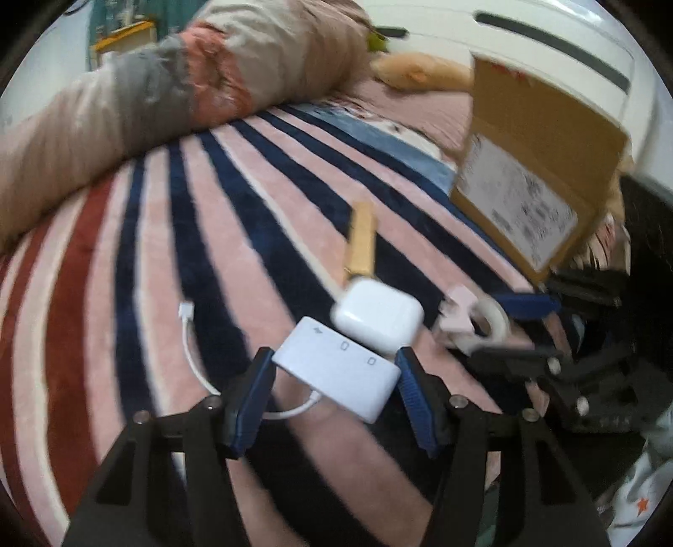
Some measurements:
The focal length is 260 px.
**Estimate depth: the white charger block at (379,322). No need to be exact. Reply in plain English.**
The camera is separated from the white charger block at (379,322) by 15 centimeters.

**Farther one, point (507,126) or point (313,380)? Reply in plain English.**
Looking at point (507,126) and point (313,380), the one further back is point (507,126).

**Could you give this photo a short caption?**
Robot gripper holding a white adapter over a bed

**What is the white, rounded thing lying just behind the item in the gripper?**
It looks like a small, glossy white case, like one for wireless earbuds.

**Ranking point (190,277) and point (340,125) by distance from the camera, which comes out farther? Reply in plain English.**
Looking at point (190,277) and point (340,125), the one further back is point (340,125).

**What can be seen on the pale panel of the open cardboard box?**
It has a white label with blurry dark printing on it.

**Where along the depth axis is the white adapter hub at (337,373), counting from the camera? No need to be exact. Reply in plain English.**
The depth of the white adapter hub at (337,373) is 11 centimeters.

